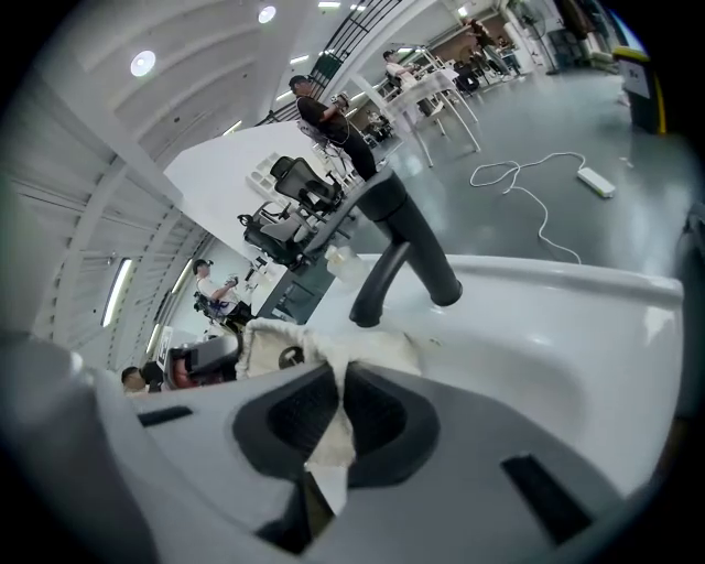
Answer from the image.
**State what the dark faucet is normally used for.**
It is normally used to dispense water into a basin.

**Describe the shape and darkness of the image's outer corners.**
Rounded and black, as with a fisheye lens.

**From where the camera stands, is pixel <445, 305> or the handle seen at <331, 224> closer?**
The handle seen at <331, 224>.

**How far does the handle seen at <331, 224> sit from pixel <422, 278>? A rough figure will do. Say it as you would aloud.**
One hundred twenty-one millimetres.

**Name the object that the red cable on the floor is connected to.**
The cable on the floor is white, not red, and it runs to a white power strip.

